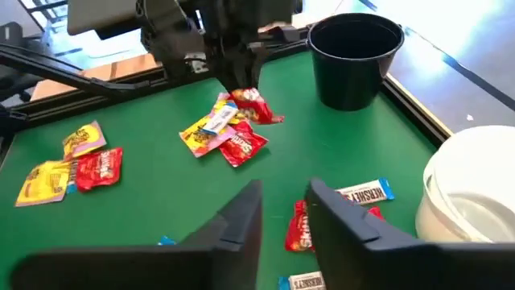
Q: How big is the sideways gap from the hand to the white bucket at (449,216), and which way?
A: 15.4 cm right
Q: Which direction and how far sideways to align the fingertips with the red candy packet at (99,165)?
A: 29.0 cm left
Q: How much farther forward along the approach axis is the red candy packet at (99,165) than the fingertips?
A: 30.8 cm
Q: What is the forward (approach-axis) distance from the jaw tips to the white bucket at (449,216)?
A: 9.6 cm
